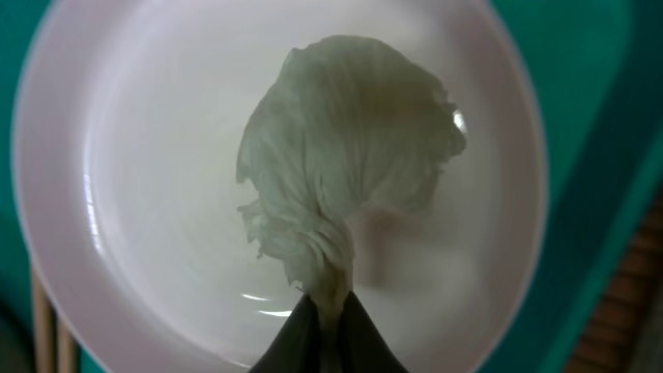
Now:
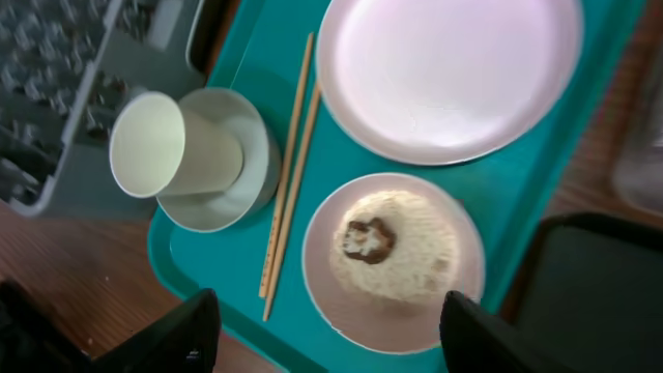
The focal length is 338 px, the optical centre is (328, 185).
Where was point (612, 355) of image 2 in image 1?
out of view
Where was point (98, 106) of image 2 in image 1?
out of view
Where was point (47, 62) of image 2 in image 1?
out of view
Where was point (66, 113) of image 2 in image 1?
out of view
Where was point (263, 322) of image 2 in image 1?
out of view
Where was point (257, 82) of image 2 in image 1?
out of view
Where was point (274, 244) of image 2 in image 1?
out of view
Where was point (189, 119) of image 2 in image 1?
out of view
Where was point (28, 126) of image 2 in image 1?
out of view
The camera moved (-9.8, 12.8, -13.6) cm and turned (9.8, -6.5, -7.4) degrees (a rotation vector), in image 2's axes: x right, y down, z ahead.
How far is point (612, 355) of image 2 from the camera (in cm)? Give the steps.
In image 1: out of view, so can't triangulate
Estimated depth ≈ 21.7 cm
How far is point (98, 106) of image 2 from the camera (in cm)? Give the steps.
In image 1: out of view, so can't triangulate
Estimated depth ≈ 26.7 cm
